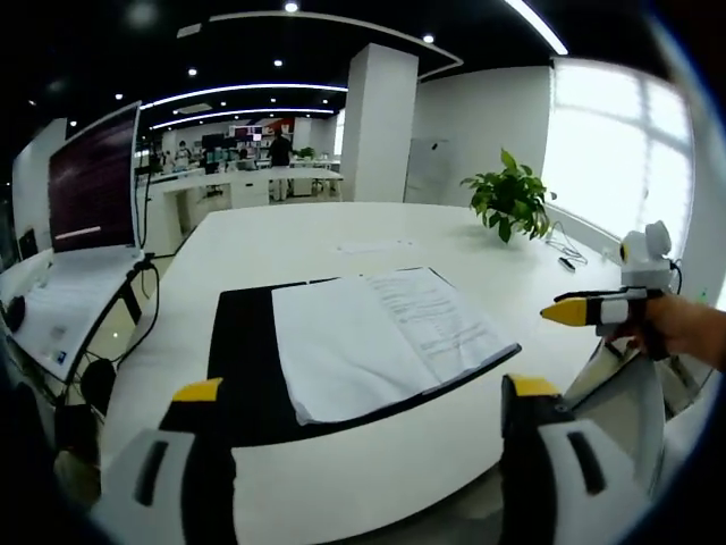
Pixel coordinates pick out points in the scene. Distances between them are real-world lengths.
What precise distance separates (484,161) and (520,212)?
2288 mm

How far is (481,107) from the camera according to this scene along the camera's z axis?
2274 mm

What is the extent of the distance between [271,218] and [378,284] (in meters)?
0.588

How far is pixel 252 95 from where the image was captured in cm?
436.7

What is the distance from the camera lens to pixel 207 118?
458.3cm

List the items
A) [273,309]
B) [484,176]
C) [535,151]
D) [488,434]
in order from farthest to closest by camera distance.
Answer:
[535,151] → [484,176] → [273,309] → [488,434]

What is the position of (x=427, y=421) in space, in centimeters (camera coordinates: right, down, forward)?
(7.2, 17.5, 23.4)

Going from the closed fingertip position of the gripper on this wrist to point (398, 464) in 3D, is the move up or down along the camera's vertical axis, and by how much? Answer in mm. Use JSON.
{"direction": "down", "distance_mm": 140}

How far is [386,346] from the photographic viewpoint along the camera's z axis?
0.332 meters

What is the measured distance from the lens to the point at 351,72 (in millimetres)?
2477

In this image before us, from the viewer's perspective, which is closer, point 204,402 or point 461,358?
point 204,402

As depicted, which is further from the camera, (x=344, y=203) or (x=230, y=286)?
(x=344, y=203)

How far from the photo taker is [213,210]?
3.443 meters

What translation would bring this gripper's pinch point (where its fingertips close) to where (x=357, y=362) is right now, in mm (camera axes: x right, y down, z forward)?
(-14, 63, 189)

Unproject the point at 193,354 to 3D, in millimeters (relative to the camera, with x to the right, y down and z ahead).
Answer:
(-256, 123, 271)

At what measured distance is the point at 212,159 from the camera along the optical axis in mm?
4108

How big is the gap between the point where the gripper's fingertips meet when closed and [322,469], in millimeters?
157

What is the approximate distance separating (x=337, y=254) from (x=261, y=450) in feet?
1.614

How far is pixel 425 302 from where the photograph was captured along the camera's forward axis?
0.439 metres

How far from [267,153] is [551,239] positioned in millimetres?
4950

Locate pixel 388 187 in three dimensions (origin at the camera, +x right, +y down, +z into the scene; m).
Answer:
(0.300, -1.109, 2.993)

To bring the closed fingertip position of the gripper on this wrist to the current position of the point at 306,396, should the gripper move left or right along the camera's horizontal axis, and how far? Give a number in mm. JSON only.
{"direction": "left", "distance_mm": 74}

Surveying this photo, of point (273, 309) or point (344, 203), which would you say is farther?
point (344, 203)

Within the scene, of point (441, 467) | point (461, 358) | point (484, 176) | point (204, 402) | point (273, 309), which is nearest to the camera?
point (204, 402)

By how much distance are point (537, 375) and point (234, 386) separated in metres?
0.449

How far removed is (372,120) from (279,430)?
118.66 inches

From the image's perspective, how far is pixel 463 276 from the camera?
1.865 ft
